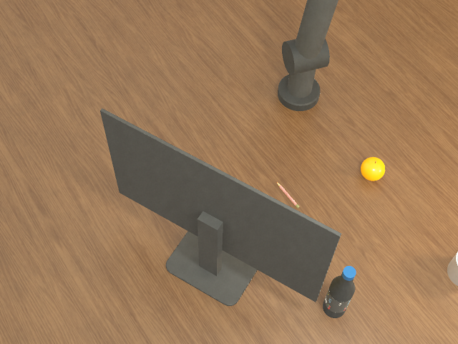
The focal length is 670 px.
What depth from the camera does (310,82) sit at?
200.7 cm

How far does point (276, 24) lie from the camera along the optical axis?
89.13 inches

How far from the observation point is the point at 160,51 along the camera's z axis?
2190mm

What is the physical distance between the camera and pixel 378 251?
6.000 feet

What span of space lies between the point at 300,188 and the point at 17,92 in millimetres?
931

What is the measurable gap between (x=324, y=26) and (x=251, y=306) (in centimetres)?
75.8

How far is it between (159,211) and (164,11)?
2.832 feet

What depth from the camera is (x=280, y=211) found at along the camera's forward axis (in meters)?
1.366

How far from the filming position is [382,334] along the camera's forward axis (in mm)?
1708

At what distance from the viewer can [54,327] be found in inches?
66.83

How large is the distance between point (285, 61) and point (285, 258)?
682 mm

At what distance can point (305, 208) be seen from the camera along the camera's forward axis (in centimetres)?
189.5

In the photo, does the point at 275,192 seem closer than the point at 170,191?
No

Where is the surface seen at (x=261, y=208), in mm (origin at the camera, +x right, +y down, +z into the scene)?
(68, 76, 1400)

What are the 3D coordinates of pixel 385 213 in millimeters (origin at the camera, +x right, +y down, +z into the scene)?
(443, 116, 1892)

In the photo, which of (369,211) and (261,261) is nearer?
(261,261)

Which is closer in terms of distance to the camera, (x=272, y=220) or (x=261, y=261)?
(x=272, y=220)

